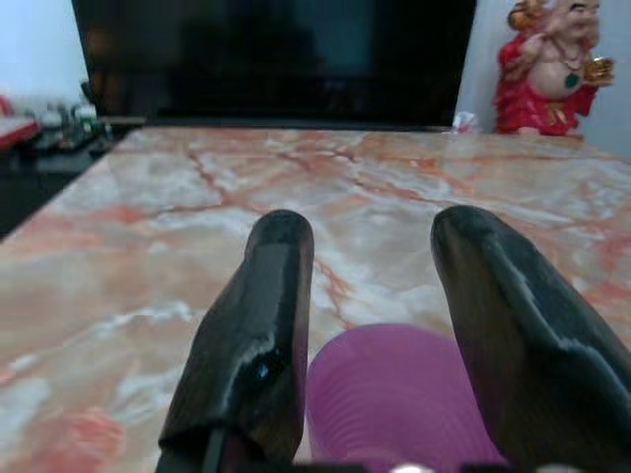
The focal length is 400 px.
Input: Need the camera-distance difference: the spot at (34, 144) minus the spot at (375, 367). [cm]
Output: 91.1 centimeters behind.
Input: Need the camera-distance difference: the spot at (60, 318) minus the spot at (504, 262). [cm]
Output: 21.5 centimeters behind.
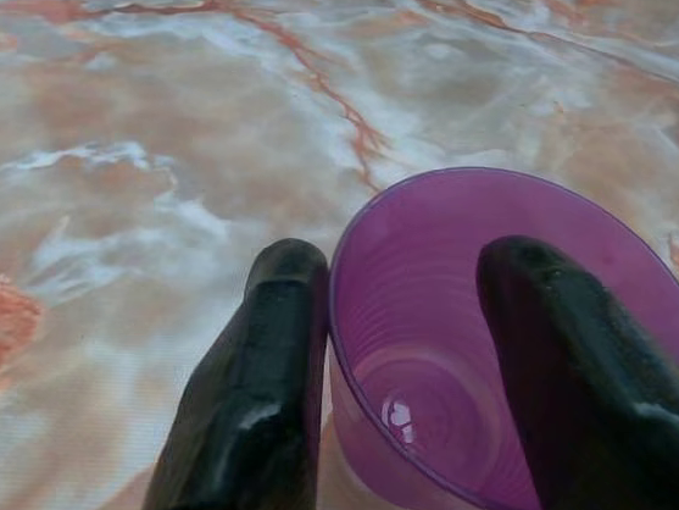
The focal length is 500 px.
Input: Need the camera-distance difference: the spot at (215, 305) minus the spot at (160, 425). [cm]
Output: 3.3 centimeters behind.
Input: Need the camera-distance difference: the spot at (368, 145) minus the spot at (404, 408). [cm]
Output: 11.2 centimeters behind.
